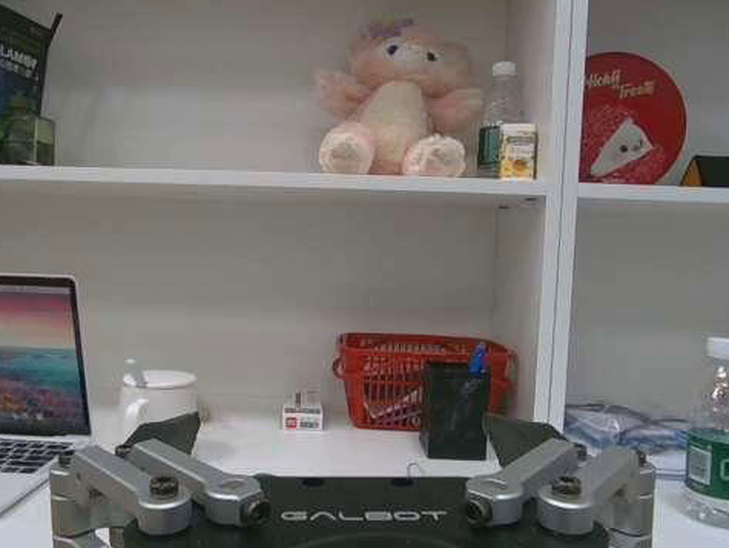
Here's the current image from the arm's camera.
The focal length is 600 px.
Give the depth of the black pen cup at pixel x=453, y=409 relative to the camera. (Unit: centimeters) about 73.3 centimeters
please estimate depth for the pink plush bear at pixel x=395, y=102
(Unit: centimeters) about 86.5 centimeters
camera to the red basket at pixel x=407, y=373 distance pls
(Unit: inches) about 32.5 inches
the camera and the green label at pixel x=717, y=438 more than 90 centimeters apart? no
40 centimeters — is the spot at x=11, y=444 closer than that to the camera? no
